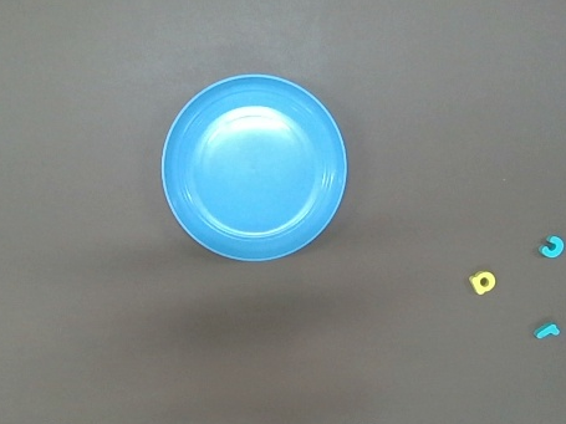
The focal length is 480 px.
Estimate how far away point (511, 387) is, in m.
0.600
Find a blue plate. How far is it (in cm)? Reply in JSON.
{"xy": [254, 162], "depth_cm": 53.2}
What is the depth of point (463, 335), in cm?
58.5
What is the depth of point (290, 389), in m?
0.601
